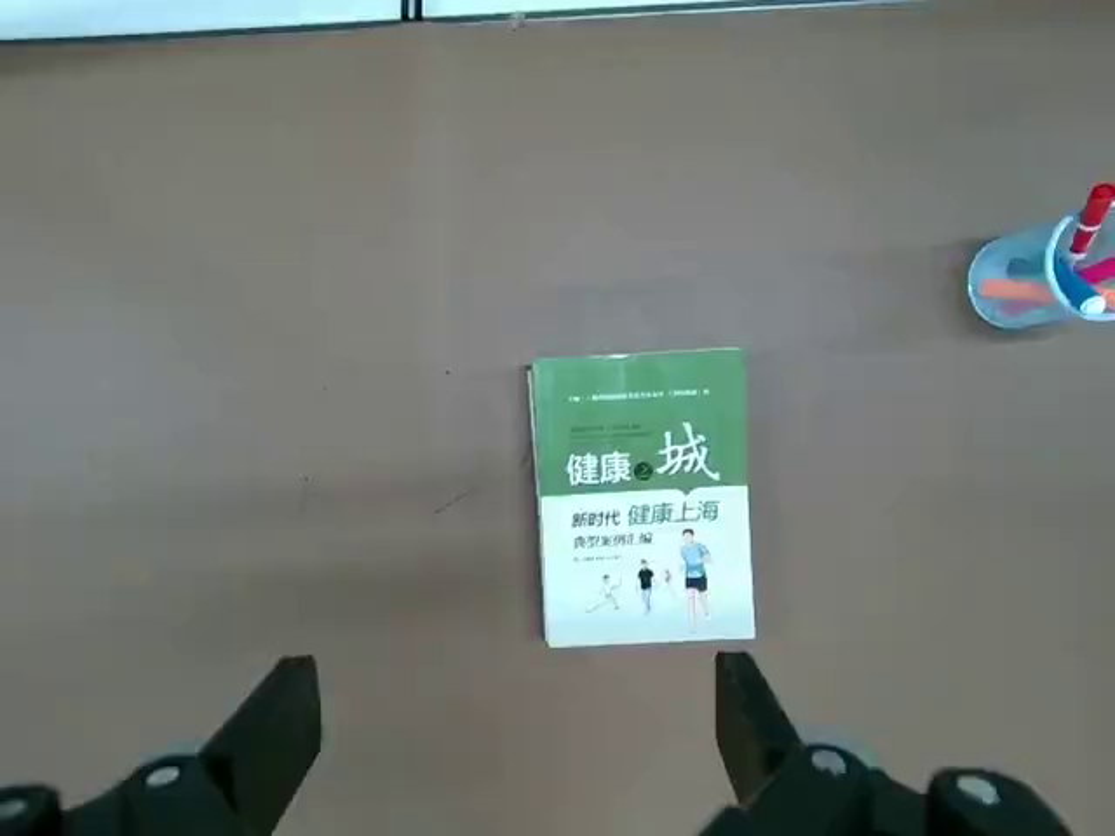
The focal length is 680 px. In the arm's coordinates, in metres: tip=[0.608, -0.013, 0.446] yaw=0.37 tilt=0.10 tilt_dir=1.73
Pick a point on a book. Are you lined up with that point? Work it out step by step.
Book: at (640, 434)
Where the gripper would land: (541, 479)
Offset right in the picture ~ 0.082 m
Offset up in the picture ~ 0.037 m
Picture right, in the arm's axes = (cos(yaw), sin(yaw)) = (cos(0.37), sin(0.37)) = (0.932, 0.362)
Picture up, in the arm's axes = (-sin(yaw), cos(yaw)) = (-0.362, 0.932)
Move = offset right * picture right + offset up * picture up = 0.082 * (0.932, 0.362) + 0.037 * (-0.362, 0.932) = (0.063, 0.064) m
New position = tip + move = (0.608, -0.013) + (0.063, 0.064) = (0.671, 0.051) m
Distance to move = sqrt(0.063**2 + 0.064**2) = 0.090 m
Lined up (within 0.02 m)? 0.090 >= 0.02, so no
